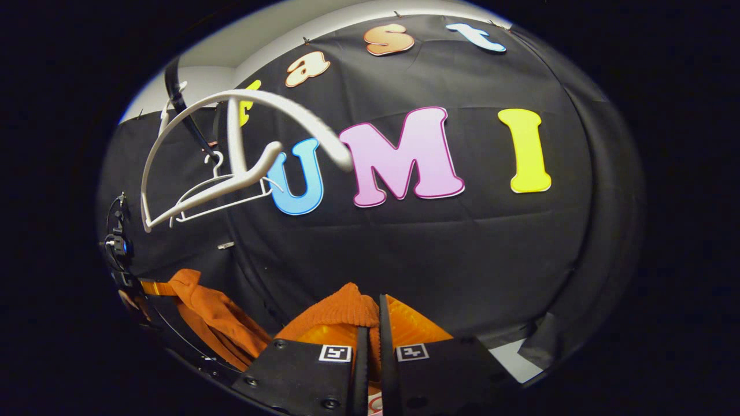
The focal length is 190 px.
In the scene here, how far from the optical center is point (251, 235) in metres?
0.833

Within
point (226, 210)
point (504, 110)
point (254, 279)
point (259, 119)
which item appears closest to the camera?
point (504, 110)

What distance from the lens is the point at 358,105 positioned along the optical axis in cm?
50.4

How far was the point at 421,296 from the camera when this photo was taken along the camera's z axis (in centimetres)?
59.1

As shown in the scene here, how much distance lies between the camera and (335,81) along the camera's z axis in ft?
1.629

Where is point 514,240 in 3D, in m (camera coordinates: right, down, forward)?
(0.431, 0.096, 0.429)

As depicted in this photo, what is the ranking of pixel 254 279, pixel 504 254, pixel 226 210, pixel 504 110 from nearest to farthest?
1. pixel 504 110
2. pixel 504 254
3. pixel 226 210
4. pixel 254 279

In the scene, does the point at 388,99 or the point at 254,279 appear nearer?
the point at 388,99

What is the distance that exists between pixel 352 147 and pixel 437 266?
0.509 meters

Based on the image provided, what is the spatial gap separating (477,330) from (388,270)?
54.5 centimetres

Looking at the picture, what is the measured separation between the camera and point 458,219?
0.485 meters

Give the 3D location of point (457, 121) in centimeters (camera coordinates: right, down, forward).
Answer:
(23.9, -28.9, 41.5)

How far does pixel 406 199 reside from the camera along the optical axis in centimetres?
53.1

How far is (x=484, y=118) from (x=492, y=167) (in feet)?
0.539

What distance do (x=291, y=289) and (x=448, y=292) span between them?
0.789 metres

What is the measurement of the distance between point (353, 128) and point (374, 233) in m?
0.395

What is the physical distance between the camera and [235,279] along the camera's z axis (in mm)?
813

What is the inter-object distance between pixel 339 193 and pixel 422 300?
53.6 cm

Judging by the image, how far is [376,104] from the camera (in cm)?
48.5

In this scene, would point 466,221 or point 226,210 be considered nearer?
point 466,221

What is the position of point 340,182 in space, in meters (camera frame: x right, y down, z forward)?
(-0.105, -0.114, 0.593)

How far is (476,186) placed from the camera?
44.5 cm
